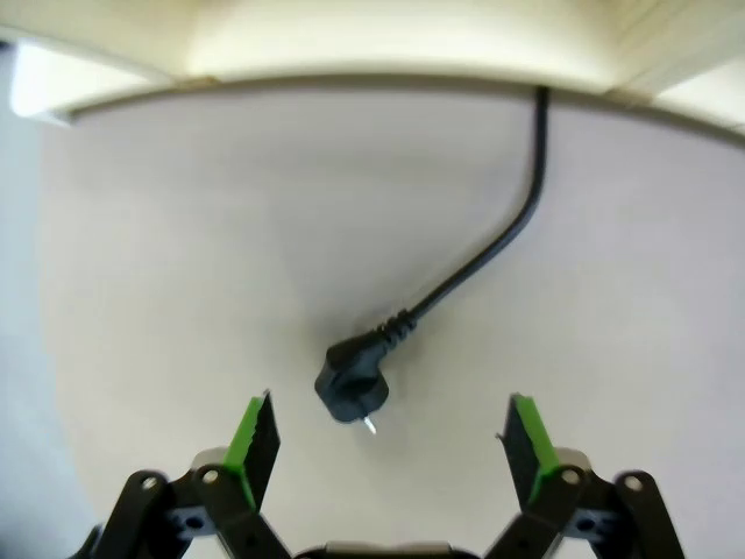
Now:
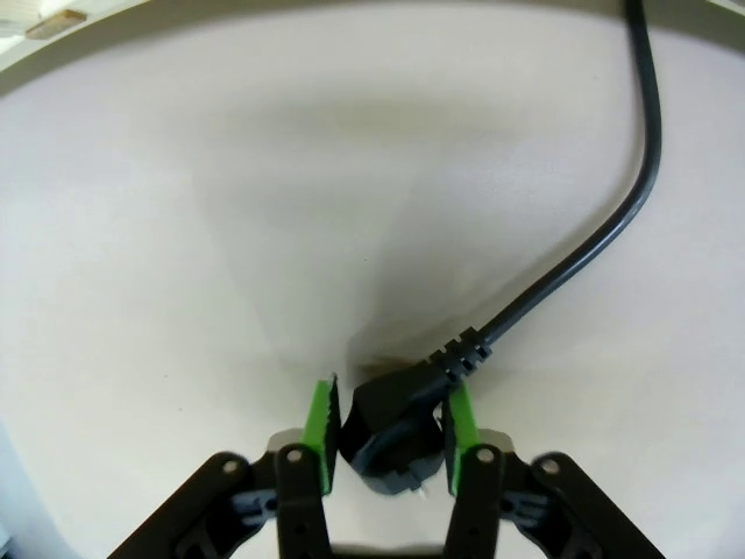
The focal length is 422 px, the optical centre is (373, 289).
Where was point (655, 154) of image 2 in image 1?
[539, 187]
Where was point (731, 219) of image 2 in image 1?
[607, 237]
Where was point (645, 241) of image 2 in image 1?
[533, 250]
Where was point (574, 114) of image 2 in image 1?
[484, 164]
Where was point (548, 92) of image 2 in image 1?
[467, 149]
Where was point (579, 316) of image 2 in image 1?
[484, 299]
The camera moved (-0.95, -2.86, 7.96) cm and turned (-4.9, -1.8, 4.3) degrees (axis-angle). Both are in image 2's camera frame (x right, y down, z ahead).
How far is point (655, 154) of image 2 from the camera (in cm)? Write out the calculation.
Same point in image 1: (539, 187)
Lens distortion: too large to triangulate
Depth ≈ 12.1 cm
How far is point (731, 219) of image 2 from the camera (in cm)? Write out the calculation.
Same point in image 1: (607, 237)
Lens distortion: too large to triangulate
Depth ≈ 12.4 cm
